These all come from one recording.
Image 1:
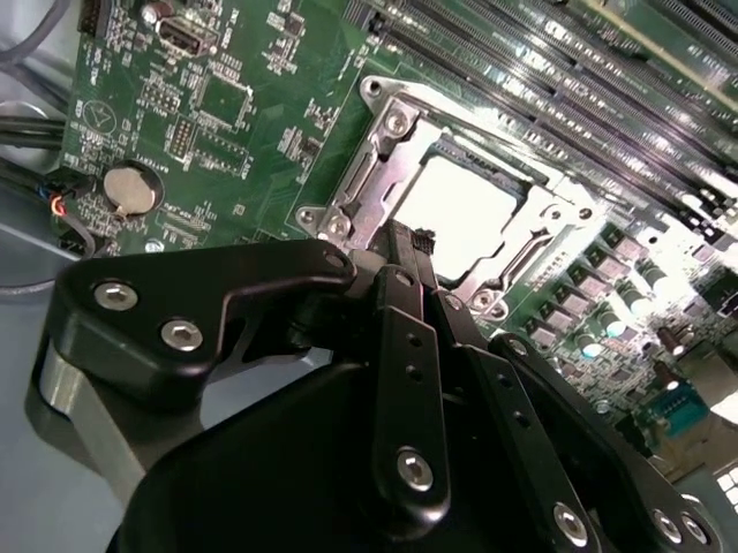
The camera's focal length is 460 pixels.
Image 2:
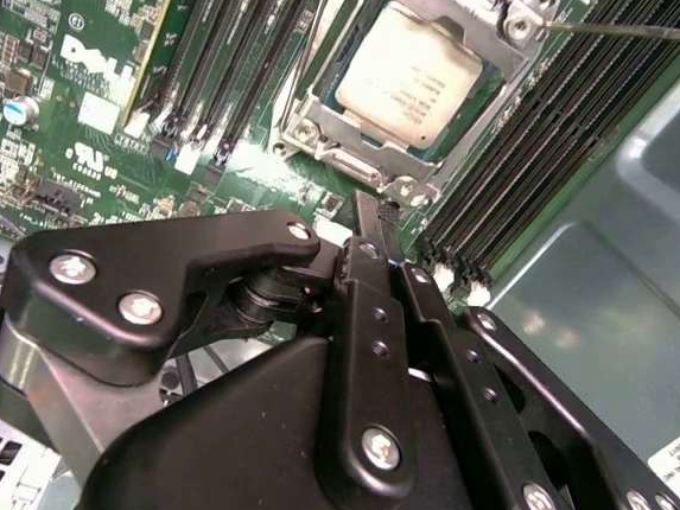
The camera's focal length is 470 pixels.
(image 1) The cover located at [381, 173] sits 7 inches from the camera.
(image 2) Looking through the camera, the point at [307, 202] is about 8 inches away.
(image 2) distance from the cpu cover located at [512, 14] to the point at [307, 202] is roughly 4 inches
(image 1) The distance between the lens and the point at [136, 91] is 6 inches.
